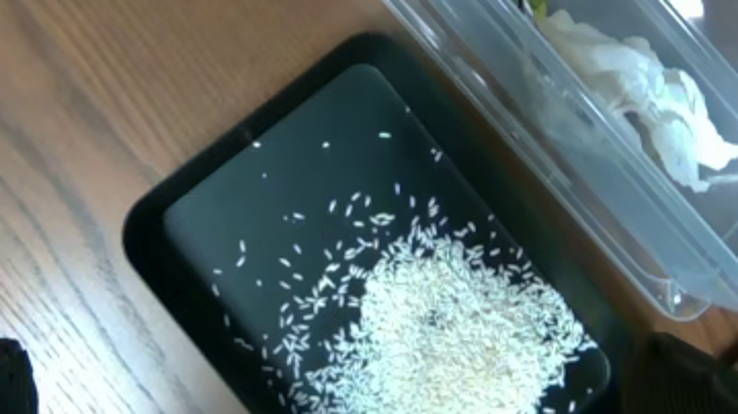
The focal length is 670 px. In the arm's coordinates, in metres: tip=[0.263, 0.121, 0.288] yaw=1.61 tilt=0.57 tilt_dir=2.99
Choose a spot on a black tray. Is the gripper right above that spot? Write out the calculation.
Black tray: pixel (363, 132)
Going straight down, the gripper lands at: (260, 247)
Gap right in the picture ~ 0.061 m
Gap up in the picture ~ 0.069 m
Picture right, in the arm's axes = (cos(yaw), sin(yaw)) = (cos(1.61), sin(1.61)) = (-0.039, 0.999)
Picture up, in the arm's axes = (-sin(yaw), cos(yaw)) = (-0.999, -0.039)
Move = gap right * picture right + gap up * picture up = 0.061 * (-0.039, 0.999) + 0.069 * (-0.999, -0.039) = (-0.071, 0.058) m
New position = tip + move = (0.263, 0.121) + (-0.071, 0.058) = (0.192, 0.179) m
Distance to move = sqrt((-0.071)**2 + 0.058**2) = 0.092 m
Lined up (within 0.02 m)? 0.092 >= 0.02, so no
